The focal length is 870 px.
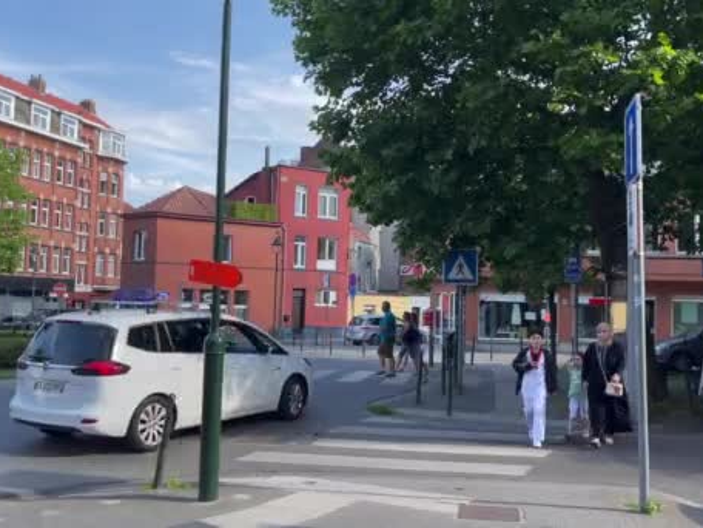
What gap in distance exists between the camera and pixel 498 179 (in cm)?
1348

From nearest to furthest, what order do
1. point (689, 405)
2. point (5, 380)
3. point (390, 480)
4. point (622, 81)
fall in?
point (390, 480) → point (622, 81) → point (689, 405) → point (5, 380)

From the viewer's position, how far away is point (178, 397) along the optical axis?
36.6ft

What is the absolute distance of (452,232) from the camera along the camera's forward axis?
44.9 feet

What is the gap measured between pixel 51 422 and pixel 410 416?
607cm

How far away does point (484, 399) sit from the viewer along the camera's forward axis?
16803 millimetres

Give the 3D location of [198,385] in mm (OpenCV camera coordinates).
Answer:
(-2032, 1603, 11570)

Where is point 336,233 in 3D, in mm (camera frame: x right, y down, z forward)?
(-947, -1948, 56535)

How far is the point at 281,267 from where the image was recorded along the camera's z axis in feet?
176

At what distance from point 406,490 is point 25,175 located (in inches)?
2296

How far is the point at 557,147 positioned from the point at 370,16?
325 cm

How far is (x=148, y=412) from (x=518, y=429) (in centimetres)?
559

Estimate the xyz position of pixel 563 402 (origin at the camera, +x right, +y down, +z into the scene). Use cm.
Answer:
(389, 253, 1600)

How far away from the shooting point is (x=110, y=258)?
7288 cm

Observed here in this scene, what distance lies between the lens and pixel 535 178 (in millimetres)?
13154

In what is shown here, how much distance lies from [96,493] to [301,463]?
8.14ft

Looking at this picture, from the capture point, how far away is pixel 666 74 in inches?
428

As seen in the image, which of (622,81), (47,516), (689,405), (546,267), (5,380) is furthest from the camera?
(5,380)

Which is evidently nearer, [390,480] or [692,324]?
[390,480]

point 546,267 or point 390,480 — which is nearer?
point 390,480

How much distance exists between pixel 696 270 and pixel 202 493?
3572 centimetres

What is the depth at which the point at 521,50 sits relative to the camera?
11.2 meters
